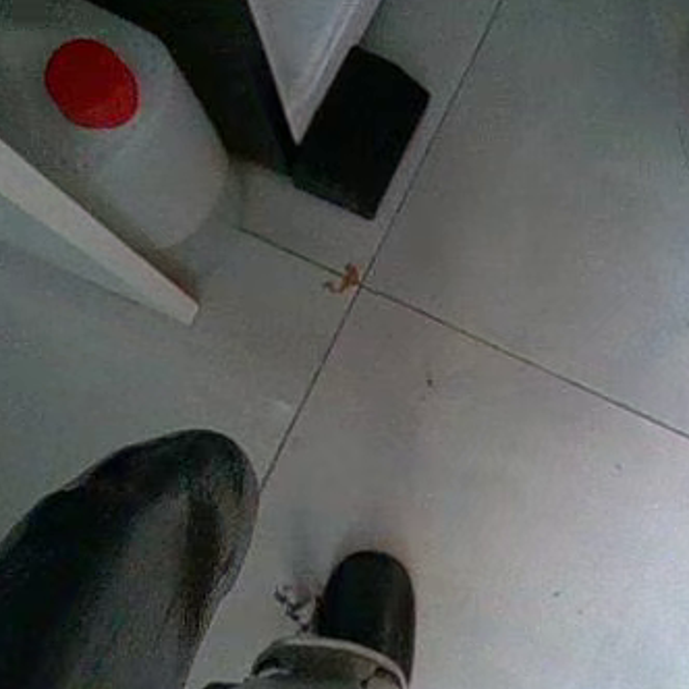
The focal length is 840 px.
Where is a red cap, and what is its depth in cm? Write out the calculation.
Position in the image: (94, 84)
Edges: (63, 115), (121, 58)
Apparent size = √((121 - 63)² + (115 - 58)²) = 81 px
Actual size ≈ 4.3 cm
Depth = focal length · actual size / apparent size = 840 · 4.3 / 81 = 44.6 cm
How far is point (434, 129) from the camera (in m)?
0.657
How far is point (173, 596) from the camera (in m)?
0.083
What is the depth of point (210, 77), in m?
0.500
